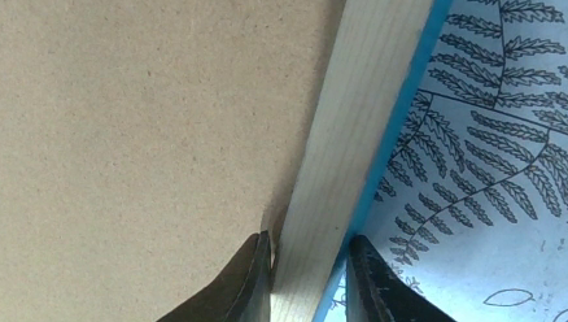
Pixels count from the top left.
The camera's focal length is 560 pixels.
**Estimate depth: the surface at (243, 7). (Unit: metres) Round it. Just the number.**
0.12

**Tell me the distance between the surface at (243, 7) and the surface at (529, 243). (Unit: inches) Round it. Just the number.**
3

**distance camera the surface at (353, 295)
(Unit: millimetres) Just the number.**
122

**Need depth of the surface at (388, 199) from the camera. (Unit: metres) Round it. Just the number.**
0.14

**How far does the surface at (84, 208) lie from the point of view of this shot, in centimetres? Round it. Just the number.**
19

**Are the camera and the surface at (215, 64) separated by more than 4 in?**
yes

